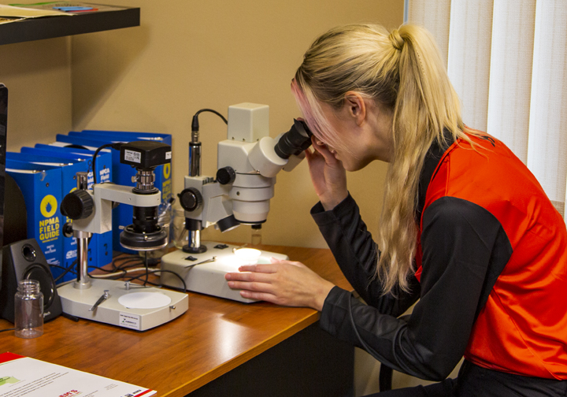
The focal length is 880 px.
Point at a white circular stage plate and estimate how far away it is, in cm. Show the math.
Position in the image: (144, 300)
Opposite edges: (118, 300), (170, 300)
Size in pixels = 170 − 118 = 52 px
True size ≈ 9.3 cm
Depth = focal length × true size / size in pixels = 880 × 9.3 / 52 = 157.4 cm
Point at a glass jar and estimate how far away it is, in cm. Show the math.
Position in the image: (28, 309)
Opposite edges: (28, 280), (28, 338)
Size in pixels = 338 − 280 = 58 px
True size ≈ 9.9 cm
Depth = focal length × true size / size in pixels = 880 × 9.9 / 58 = 150.2 cm
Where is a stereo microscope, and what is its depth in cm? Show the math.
Position in the image: (231, 198)
Opposite edges: (190, 289), (268, 106)
Size in pixels = √((268 − 190)² + (289 − 106)²) = 199 px
True size ≈ 38.1 cm
Depth = focal length × true size / size in pixels = 880 × 38.1 / 199 = 168.5 cm
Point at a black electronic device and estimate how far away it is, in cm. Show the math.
Position in the image: (145, 154)
Opposite edges: (120, 153), (170, 154)
Size in pixels = √((170 − 120)² + (154 − 153)²) = 50 px
True size ≈ 8.5 cm
Depth = focal length × true size / size in pixels = 880 × 8.5 / 50 = 149.6 cm
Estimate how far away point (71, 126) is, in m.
2.168
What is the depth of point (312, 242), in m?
2.051
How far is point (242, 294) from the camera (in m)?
1.652
